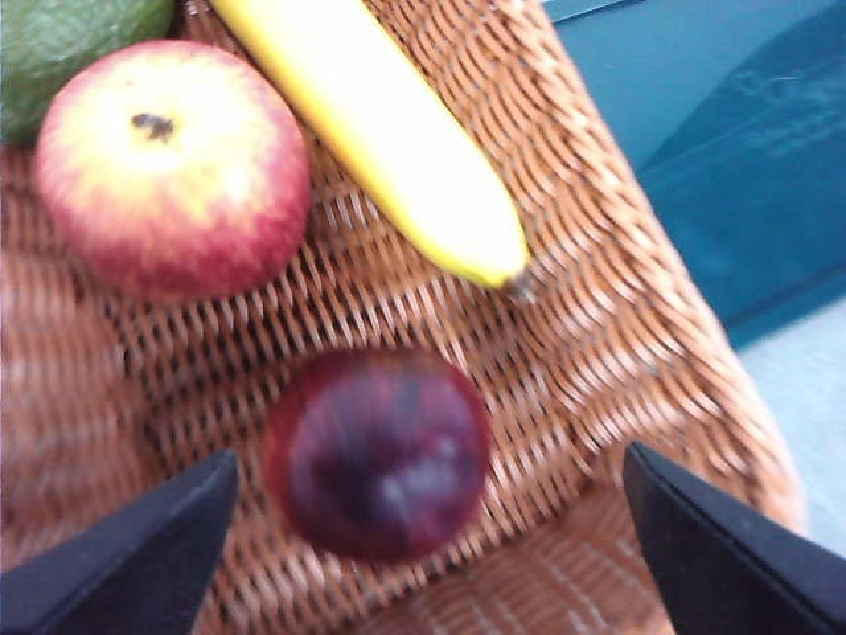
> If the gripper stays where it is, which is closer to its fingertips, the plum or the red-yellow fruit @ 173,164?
plum
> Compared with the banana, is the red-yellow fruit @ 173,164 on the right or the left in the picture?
left
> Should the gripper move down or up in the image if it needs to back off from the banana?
down
